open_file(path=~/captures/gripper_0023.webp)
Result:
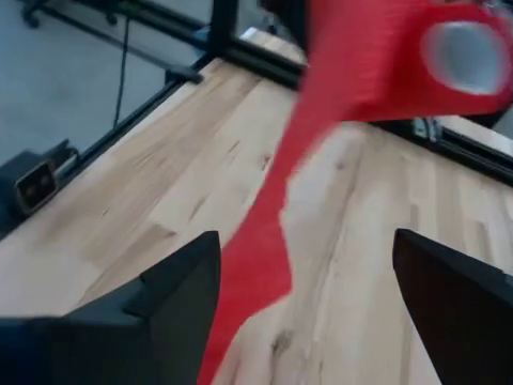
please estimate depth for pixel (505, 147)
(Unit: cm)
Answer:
That's 67.9cm.
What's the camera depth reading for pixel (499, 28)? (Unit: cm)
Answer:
Pixel (499, 28) sits about 8.2cm away.
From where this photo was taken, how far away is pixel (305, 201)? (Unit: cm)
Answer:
It's roughly 46.1cm from the lens.
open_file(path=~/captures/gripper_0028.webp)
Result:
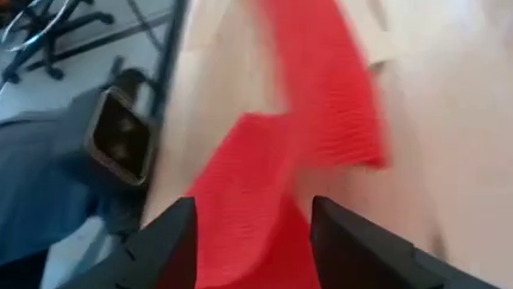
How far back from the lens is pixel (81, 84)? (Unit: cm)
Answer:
It's roughly 165.7cm from the lens.
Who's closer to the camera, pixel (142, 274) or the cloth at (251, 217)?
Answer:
The nearer one is pixel (142, 274).
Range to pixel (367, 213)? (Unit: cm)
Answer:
Somewhere near 16.3cm.
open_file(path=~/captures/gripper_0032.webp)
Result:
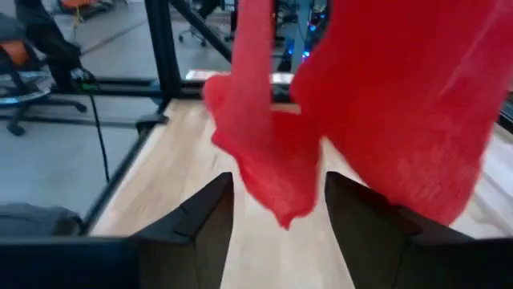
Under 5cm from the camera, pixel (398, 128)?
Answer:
No
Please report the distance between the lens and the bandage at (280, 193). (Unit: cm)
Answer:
I'd estimate 11.2cm.
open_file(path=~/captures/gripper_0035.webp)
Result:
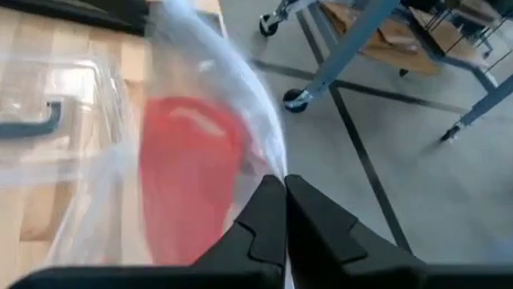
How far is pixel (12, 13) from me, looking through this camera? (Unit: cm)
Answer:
About 45.8cm from the camera.
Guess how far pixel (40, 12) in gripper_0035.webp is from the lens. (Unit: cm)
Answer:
Close to 47.6cm.
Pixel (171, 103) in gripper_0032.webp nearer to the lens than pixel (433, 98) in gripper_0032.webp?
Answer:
No
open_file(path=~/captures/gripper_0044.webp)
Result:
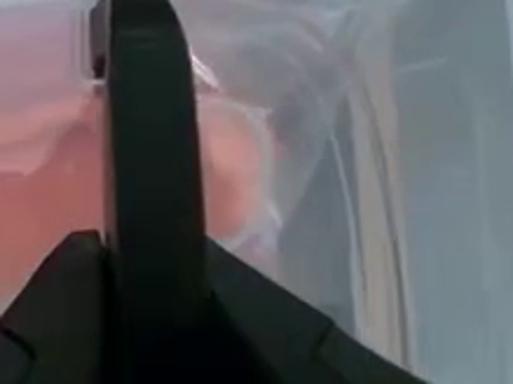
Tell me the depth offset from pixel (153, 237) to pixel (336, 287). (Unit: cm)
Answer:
Roughly 17.5cm farther from the camera.
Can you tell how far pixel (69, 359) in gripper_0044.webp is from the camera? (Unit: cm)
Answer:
6.8cm or so.
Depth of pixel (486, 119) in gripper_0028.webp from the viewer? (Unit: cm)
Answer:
It's about 16.7cm away.
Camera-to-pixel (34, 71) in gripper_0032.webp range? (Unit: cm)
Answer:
That's 194.4cm.
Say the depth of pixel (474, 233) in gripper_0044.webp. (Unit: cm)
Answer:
About 27.4cm from the camera.
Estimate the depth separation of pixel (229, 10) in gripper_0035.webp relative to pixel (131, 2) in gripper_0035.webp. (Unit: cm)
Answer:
By about 202.2cm.
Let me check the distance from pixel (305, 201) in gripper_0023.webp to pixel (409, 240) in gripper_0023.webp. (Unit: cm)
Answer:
36.7cm or so.
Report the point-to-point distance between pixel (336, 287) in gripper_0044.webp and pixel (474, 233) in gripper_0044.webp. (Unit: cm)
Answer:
Just about 5.2cm.
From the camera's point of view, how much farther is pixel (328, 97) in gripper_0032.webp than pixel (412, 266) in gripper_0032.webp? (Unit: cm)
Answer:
Pixel (328, 97) in gripper_0032.webp is farther by 3.5cm.
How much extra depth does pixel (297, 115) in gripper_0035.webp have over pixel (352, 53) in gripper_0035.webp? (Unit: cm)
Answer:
Depth difference is 31.3cm.
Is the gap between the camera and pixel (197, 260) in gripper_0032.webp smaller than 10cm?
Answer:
Yes
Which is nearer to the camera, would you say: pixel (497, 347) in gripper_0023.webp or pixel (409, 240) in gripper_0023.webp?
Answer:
Pixel (497, 347) in gripper_0023.webp is closest.
